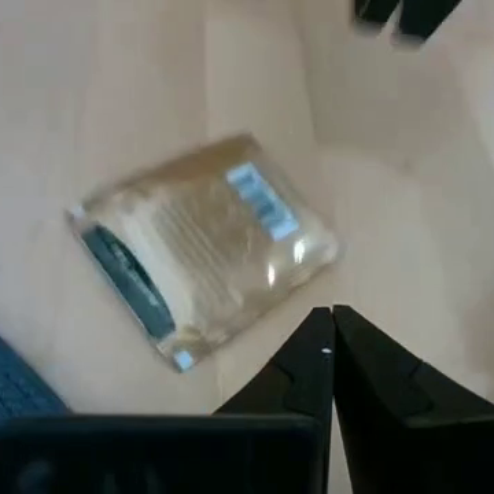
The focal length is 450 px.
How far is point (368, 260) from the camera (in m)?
0.175
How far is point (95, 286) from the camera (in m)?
0.141
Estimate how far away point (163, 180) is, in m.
0.167
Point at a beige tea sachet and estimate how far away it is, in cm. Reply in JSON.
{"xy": [203, 247], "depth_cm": 15.8}
